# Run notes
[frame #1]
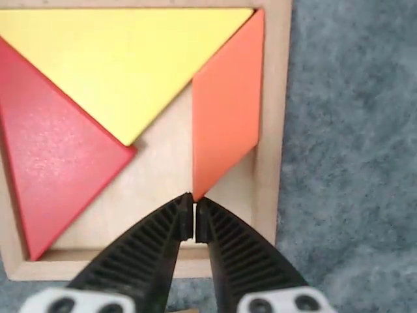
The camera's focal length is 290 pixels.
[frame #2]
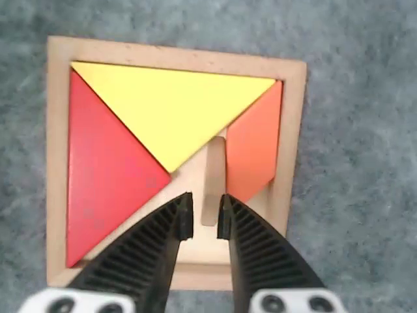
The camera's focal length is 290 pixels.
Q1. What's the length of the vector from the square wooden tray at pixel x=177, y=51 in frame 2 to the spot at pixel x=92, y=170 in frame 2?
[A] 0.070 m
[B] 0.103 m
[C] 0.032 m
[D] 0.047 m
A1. A

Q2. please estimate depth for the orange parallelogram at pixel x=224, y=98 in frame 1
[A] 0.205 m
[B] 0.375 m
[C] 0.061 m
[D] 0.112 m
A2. D

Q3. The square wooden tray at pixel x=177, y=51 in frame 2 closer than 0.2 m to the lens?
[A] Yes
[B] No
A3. A

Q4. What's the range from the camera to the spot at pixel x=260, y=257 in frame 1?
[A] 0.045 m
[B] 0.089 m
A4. B

